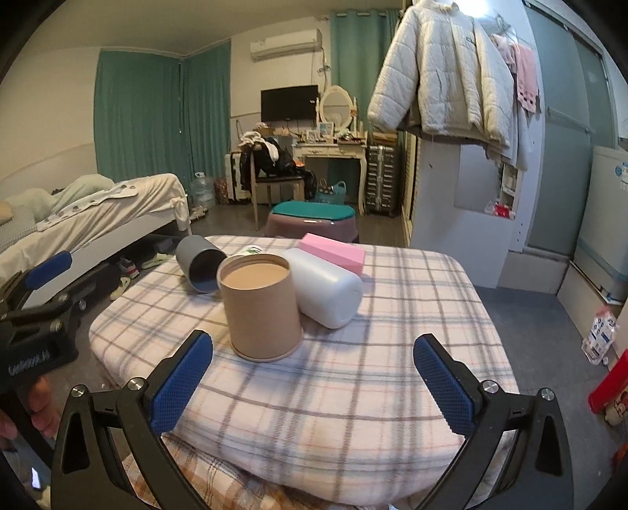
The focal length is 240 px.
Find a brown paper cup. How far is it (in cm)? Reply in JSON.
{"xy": [256, 285], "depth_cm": 21.3}
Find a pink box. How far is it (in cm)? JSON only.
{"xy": [345, 255], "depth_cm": 34.2}
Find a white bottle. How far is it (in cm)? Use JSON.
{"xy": [330, 293], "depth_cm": 24.6}
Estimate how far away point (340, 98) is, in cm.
219.3
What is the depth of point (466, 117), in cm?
71.4
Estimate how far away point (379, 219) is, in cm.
229.6
